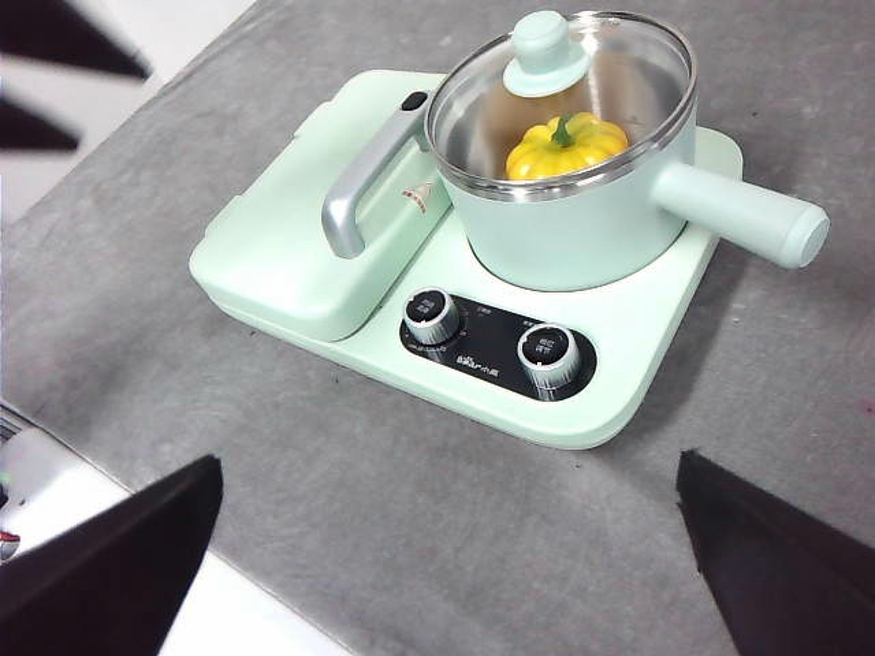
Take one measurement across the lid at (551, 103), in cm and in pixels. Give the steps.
Physical span ≈ 15.3 cm
Opposite edges: (432, 147), (692, 53)
Span in the image = √((692 - 432)² + (147 - 53)²) = 276 px
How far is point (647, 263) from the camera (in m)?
0.38
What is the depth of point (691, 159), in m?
0.35
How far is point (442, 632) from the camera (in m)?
0.34
